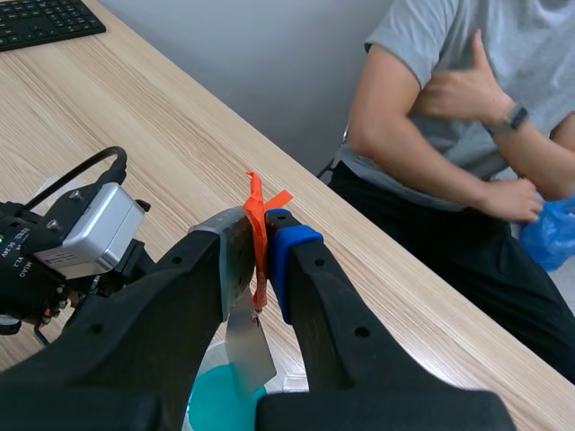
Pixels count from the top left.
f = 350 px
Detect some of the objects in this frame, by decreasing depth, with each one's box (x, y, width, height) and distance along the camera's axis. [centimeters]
blue plastic bag: [519, 198, 56, 73]; 163.4 cm
teal round container: [188, 364, 78, 67]; 34.2 cm

